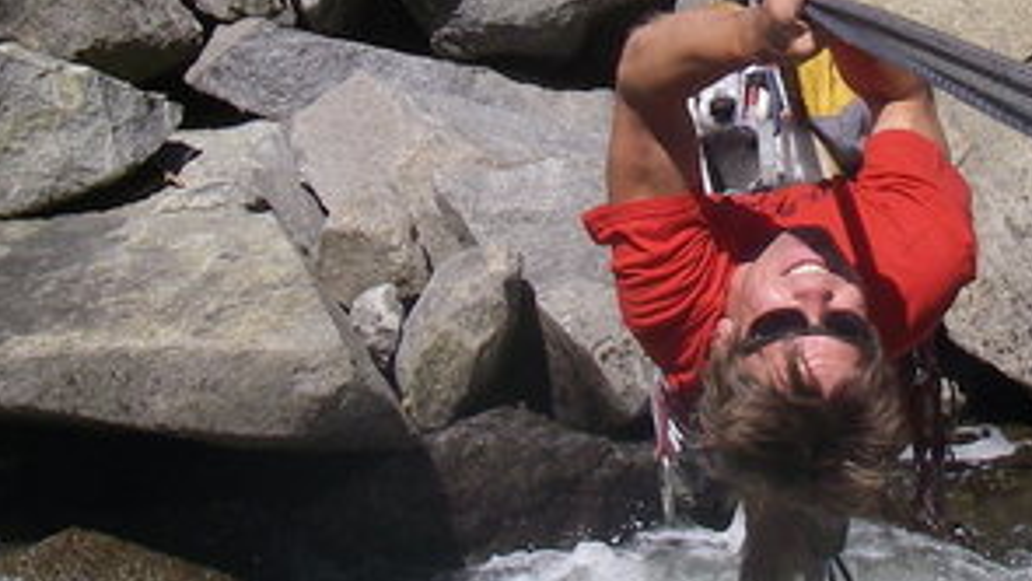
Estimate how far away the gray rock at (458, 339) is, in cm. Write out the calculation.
Edges: (479, 246), (425, 433)
Real size ≈ 41.9 cm
Apparent size = √((479 − 425)² + (433 − 246)²) = 195 px
Focal length ≈ 2170 px
Depth = focal length × real size / apparent size = 2170 × 41.9 / 195 = 466.3 cm
